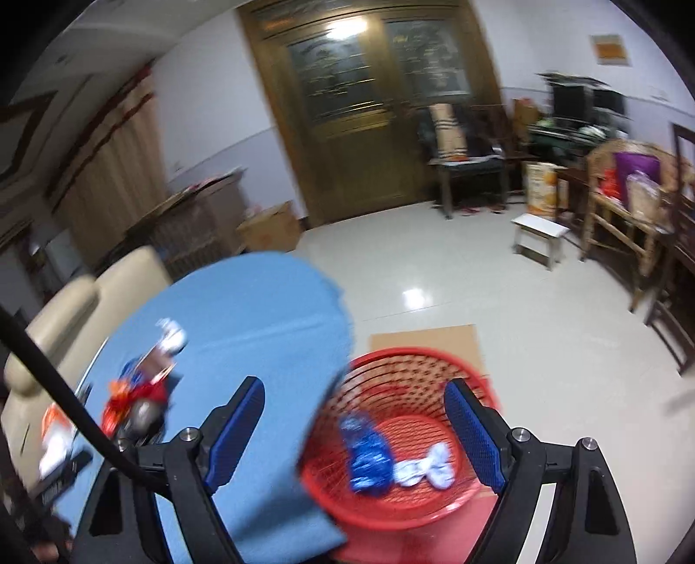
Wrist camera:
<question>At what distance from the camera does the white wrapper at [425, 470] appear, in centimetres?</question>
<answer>31.1</answer>
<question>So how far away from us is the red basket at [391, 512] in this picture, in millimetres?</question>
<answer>280</answer>
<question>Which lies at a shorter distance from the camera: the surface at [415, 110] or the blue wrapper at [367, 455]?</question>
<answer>blue wrapper at [367, 455]</answer>
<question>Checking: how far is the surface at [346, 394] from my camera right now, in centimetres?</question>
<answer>36.7</answer>
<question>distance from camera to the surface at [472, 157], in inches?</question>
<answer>73.3</answer>
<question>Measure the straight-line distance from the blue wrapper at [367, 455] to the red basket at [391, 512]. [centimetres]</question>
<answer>9.4</answer>
